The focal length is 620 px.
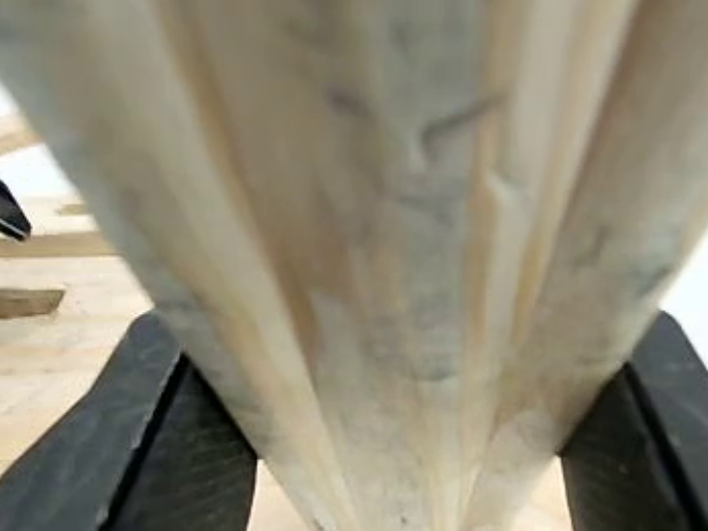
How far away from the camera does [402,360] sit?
61 mm

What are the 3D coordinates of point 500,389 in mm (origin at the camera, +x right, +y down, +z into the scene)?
(16, 13, 65)

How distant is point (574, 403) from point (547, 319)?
0.048 feet

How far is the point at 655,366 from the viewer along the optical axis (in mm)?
62

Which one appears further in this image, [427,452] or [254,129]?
[427,452]

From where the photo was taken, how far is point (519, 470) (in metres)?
0.081

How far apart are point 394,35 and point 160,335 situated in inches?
1.79

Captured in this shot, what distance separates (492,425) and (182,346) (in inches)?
1.39

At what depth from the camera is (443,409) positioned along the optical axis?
0.066 meters

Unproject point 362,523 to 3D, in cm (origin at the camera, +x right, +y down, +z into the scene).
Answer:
(0.1, 3.9, 9.5)

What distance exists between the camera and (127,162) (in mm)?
51

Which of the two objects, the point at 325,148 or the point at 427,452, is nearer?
the point at 325,148

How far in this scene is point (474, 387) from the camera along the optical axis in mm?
64

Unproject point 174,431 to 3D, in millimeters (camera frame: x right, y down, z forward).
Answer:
(-17, 16, 63)

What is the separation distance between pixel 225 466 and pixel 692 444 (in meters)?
0.050

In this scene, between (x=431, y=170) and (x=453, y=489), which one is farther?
(x=453, y=489)

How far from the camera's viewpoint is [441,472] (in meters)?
0.078

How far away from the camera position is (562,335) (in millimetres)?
59

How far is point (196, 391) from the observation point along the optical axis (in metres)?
0.068
